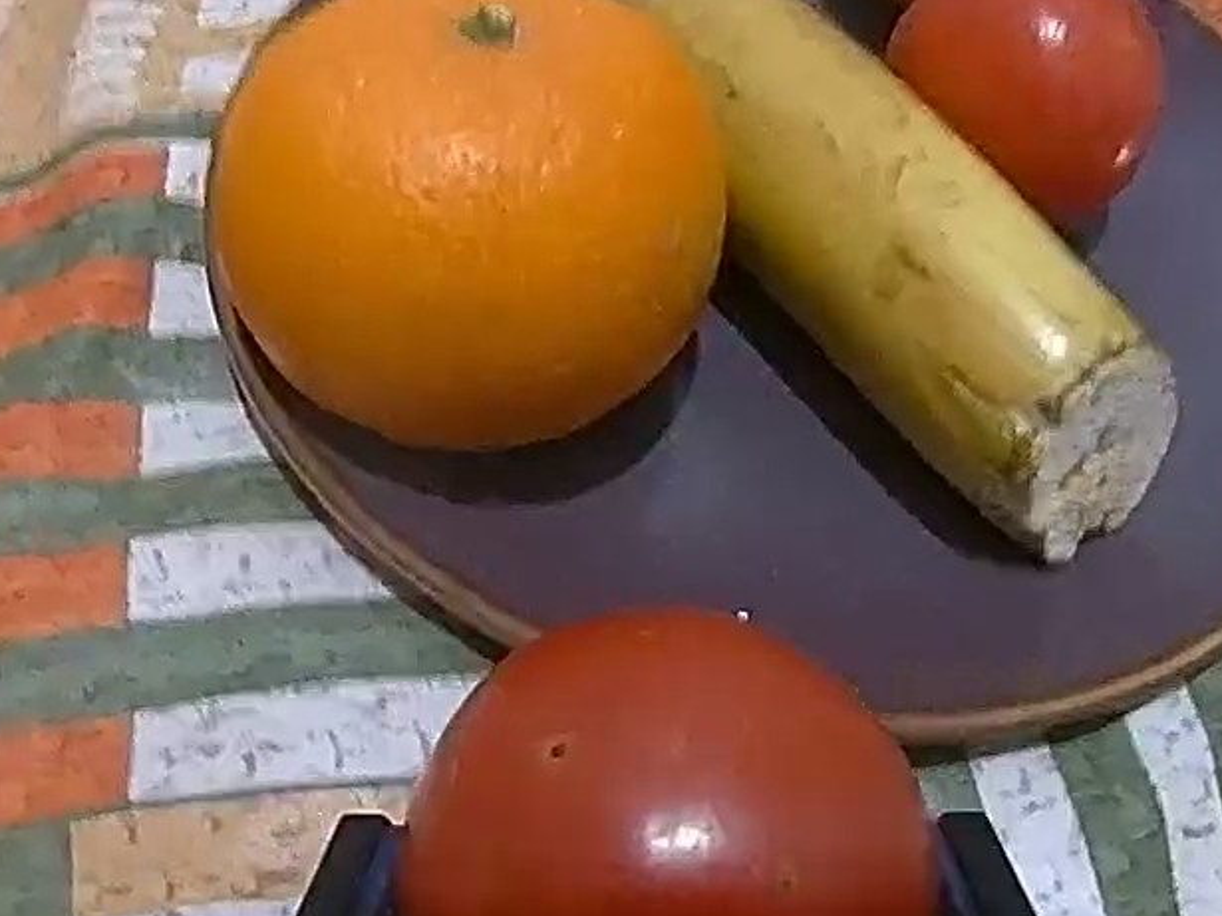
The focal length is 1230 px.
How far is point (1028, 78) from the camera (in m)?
0.17
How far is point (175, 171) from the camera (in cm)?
17.9
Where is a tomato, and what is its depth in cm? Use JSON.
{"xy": [662, 843], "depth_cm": 9.2}
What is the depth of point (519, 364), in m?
0.14
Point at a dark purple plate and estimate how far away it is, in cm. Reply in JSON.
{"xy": [750, 483], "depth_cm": 17.1}
